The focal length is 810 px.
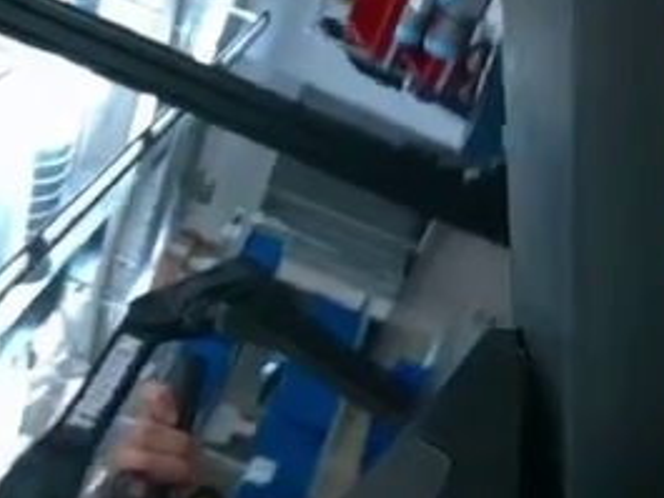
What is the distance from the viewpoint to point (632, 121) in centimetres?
6.6

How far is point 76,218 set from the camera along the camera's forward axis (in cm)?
469.7

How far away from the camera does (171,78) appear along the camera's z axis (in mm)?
643

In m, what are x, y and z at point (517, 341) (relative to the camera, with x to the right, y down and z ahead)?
(0.023, 0.011, 0.096)

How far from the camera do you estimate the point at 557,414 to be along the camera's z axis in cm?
6.9

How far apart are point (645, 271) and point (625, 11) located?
0.077 feet

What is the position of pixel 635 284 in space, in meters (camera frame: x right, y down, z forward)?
(0.025, 0.003, 0.065)

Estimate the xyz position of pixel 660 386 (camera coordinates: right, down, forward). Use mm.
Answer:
(27, 11, 64)

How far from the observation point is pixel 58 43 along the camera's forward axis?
0.65 metres

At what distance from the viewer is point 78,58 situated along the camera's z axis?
2.131 feet

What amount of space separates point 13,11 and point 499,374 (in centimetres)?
63.9

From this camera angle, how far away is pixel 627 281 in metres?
0.07

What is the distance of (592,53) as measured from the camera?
6.9cm

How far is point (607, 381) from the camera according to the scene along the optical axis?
0.07 meters
